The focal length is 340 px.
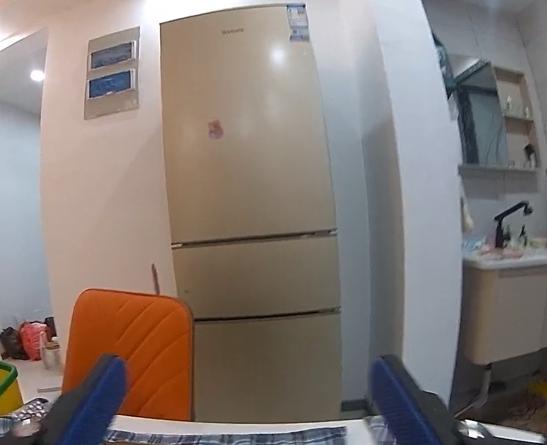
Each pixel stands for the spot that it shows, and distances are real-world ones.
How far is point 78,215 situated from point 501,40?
2.65m

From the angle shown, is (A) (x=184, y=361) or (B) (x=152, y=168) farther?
(B) (x=152, y=168)

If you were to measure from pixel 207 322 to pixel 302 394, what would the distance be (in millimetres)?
405

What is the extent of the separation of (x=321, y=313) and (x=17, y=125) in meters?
3.34

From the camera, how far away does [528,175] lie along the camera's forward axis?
152.9 centimetres

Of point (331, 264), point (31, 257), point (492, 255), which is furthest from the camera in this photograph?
point (31, 257)

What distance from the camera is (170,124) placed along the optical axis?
1.05 m

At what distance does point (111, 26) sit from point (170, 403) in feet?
6.35

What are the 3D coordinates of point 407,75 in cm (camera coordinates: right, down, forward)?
(49.7, -55.3, 111.7)

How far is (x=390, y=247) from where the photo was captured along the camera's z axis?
1.28 m

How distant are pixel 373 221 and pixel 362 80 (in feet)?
2.10

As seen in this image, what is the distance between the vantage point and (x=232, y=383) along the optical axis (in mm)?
1048

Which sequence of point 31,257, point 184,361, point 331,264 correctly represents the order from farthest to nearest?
point 31,257, point 331,264, point 184,361

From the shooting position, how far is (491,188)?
154.0 centimetres

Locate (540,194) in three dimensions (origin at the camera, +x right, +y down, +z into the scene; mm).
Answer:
(1531, -213, 1522)

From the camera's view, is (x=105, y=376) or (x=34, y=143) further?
(x=34, y=143)

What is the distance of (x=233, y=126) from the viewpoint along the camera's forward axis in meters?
1.05

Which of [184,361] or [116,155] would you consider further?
[116,155]

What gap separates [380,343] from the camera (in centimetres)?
140.3

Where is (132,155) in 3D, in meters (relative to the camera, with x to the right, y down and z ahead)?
(-0.682, -0.340, 1.557)

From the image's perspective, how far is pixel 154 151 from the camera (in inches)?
61.23

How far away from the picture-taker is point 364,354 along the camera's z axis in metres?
1.58

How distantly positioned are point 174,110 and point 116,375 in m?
1.08
